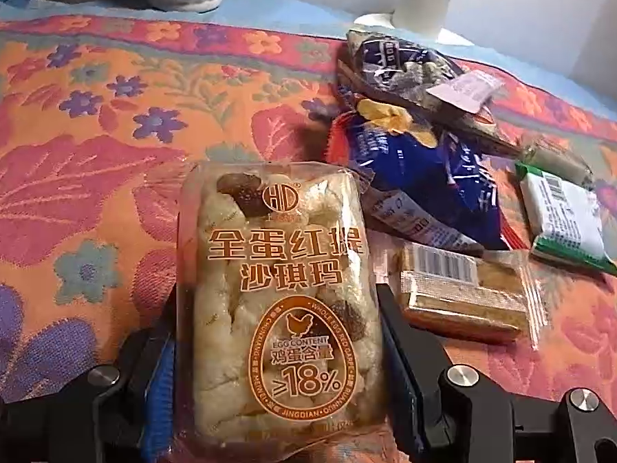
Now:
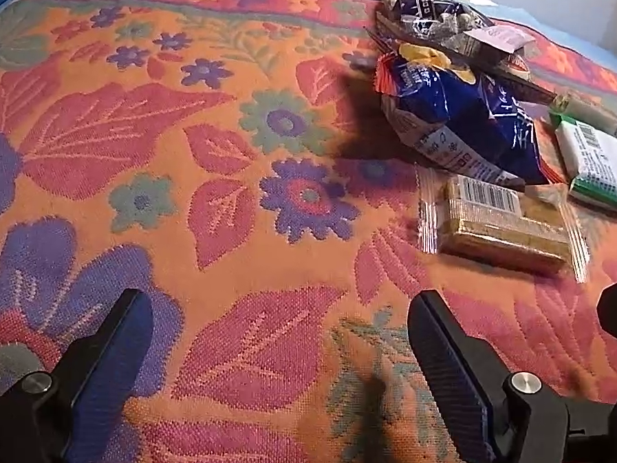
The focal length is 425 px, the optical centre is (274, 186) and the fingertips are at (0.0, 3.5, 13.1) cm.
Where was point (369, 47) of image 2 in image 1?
[329, 93]
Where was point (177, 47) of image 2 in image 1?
[131, 94]
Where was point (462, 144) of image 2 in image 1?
[419, 209]
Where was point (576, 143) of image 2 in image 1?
[541, 198]
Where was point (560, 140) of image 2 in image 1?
[524, 193]
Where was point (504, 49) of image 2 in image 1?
[468, 108]
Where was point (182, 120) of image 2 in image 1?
[131, 179]
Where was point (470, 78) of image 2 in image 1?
[430, 140]
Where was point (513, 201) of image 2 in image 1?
[470, 269]
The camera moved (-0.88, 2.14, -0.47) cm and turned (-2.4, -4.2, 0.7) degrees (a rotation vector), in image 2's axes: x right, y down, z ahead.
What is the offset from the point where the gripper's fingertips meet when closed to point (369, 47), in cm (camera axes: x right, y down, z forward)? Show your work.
Match in image 1: (329, 93)
Lens distortion: too large to triangulate
Depth by eye ≈ 27.7 cm
Right of the camera ≈ 6.5 cm
Down from the camera ≈ -9.6 cm
Offset = (right, down, depth) - fingertips = (6.5, -9.6, 27.7) - (0.0, 3.5, 13.1) = (6.5, -13.1, 14.6) cm
Between the fingers? no
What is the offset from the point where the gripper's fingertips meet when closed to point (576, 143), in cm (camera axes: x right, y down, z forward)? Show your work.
Match in image 1: (541, 198)
Lens distortion: too large to triangulate
Depth by eye ≈ 20.2 cm
Right of the camera ≈ 17.7 cm
Down from the camera ≈ -2.5 cm
Offset = (right, down, depth) - fingertips = (17.7, -2.5, 20.2) - (0.0, 3.5, 13.1) = (17.7, -6.0, 7.1) cm
Between the fingers? no
